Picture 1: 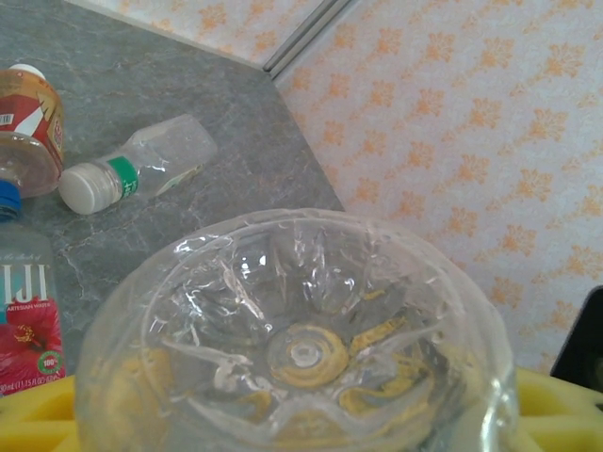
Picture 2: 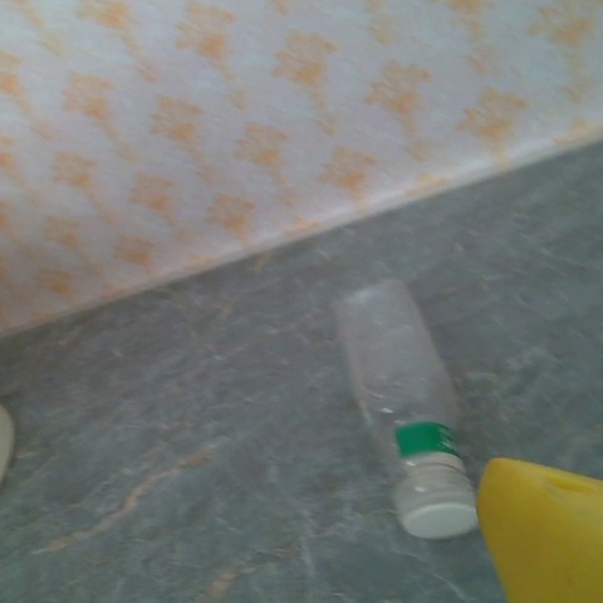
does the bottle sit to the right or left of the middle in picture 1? left
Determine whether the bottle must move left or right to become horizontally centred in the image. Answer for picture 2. left
